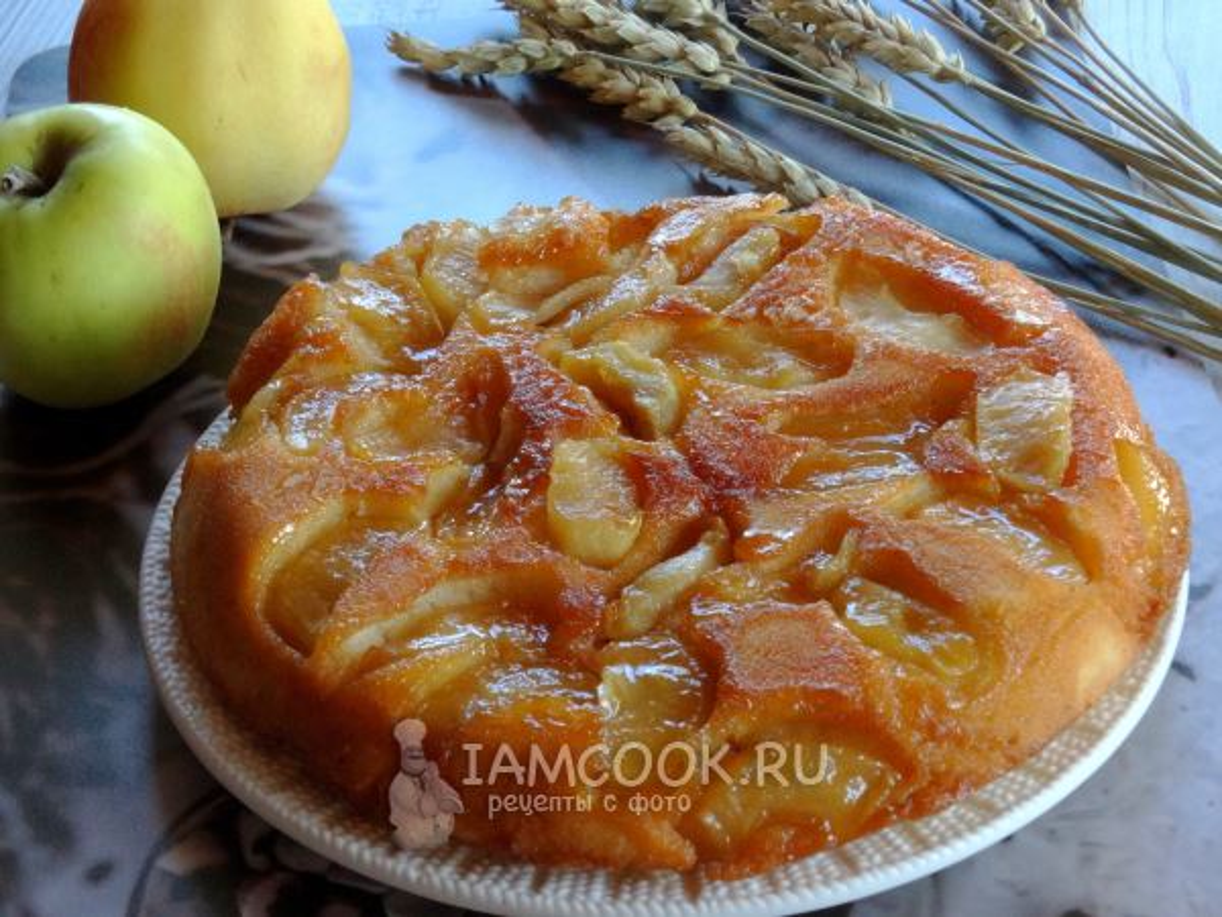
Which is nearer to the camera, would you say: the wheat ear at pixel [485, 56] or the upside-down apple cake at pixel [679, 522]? The upside-down apple cake.
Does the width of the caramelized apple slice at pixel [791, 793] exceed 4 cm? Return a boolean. False
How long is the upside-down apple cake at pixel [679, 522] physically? 23.2 cm.
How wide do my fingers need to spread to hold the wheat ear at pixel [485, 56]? 1.2 cm.
